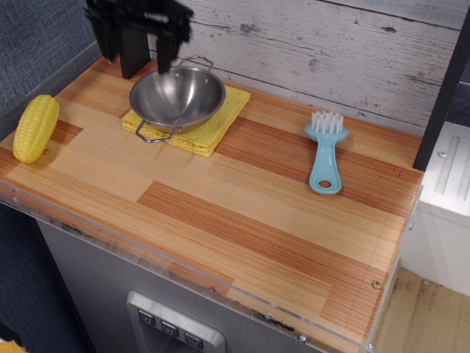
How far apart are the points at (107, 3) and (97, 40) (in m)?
0.04
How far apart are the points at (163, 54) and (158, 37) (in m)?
0.02
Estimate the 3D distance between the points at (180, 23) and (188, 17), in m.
0.02
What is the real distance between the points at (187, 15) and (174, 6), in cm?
1.8
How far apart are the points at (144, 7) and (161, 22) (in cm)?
2.8
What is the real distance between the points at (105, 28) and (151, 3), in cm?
5.0
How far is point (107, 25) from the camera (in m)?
0.45
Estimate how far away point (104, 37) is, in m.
0.45
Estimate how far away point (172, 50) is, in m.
0.44
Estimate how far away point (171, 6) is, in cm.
43.1
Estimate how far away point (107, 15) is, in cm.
44.5
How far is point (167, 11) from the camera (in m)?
0.42
